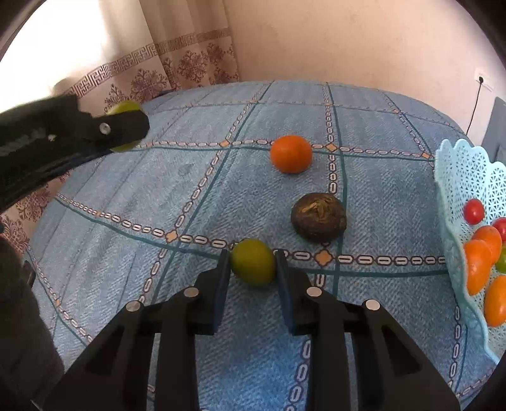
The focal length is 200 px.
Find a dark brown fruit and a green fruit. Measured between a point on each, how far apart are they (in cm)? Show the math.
Dark brown fruit: at (318, 216), depth: about 12.5 cm
Green fruit: at (252, 261), depth: about 10.9 cm
Difference across the image: about 5.2 cm
Depth difference = 12.5 - 10.9 = 1.6 cm
Total distance = sqrt(difference across the image^2 + depth difference^2) = sqrt(5.2^2 + 1.6^2) = 5.4 cm
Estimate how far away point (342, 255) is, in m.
0.13
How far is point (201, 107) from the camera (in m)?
0.31
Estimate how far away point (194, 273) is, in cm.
13.6
